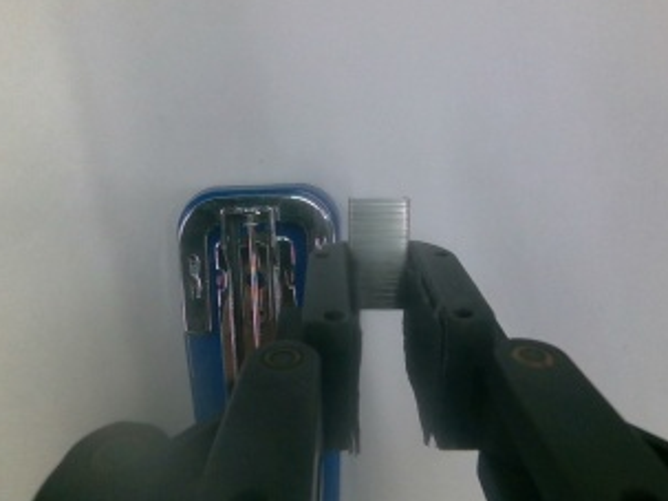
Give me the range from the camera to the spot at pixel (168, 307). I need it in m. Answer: about 0.179 m
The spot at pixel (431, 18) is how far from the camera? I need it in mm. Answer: about 178 mm
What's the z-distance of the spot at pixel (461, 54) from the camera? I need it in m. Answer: about 0.180 m
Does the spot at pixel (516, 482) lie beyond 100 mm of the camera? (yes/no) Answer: no
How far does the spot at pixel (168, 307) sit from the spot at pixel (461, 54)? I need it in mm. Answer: about 145 mm
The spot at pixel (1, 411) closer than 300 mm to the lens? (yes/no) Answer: yes
